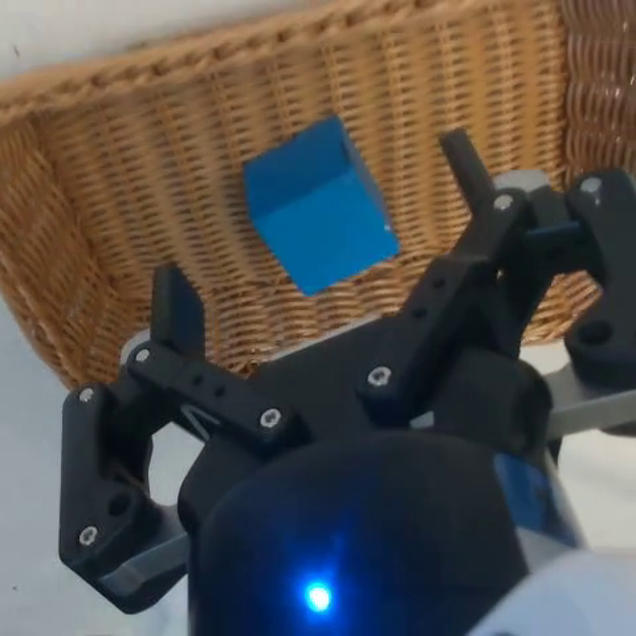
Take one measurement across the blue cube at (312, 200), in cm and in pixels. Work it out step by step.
True size ≈ 6.9 cm
Endpoints: (281, 144), (354, 275)
Size in the image = √((354 − 281)² + (275 − 144)²) = 150 px
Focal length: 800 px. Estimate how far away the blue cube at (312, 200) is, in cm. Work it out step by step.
Distance from the camera = focal length × true size / size in the image = 800 × 6.9 / 150 = 36.8 cm
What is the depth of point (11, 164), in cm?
36.1
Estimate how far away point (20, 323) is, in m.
0.388
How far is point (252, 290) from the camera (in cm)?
43.9
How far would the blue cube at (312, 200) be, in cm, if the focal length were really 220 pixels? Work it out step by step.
Distance from the camera = focal length × true size / size in the image = 220 × 6.9 / 150 = 10.1 cm
